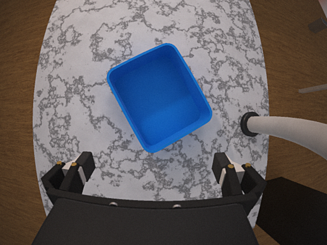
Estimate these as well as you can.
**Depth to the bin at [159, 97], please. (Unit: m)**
Estimated at 0.479 m.

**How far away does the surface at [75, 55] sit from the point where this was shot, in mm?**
Roughly 450 mm from the viewpoint.

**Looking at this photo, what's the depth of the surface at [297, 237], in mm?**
525 mm.

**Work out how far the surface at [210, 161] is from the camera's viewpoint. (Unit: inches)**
The depth is 19.7 in.

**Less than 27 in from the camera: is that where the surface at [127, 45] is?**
Yes

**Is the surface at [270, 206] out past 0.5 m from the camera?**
Yes

